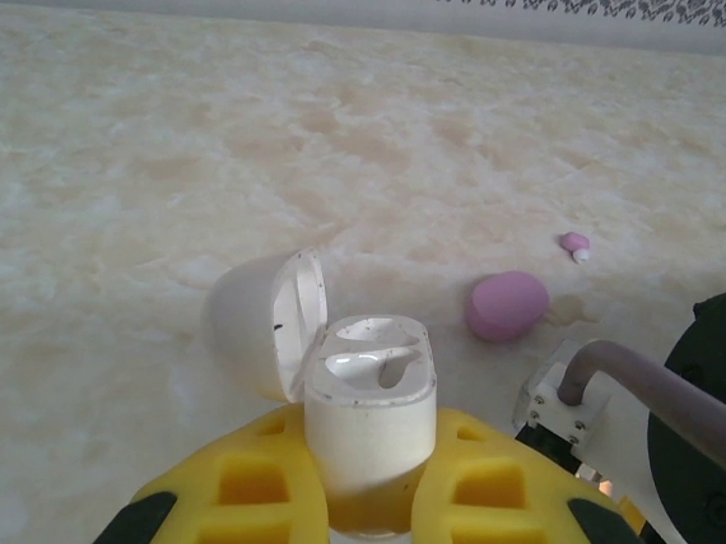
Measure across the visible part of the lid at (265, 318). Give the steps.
True size ≈ 2.3 cm
Endpoints: (254, 260), (282, 400)
Size in the image = √((282 - 254)² + (400 - 260)²) = 143 px
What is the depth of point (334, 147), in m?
0.458
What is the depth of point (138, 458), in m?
0.265
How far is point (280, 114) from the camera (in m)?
0.478
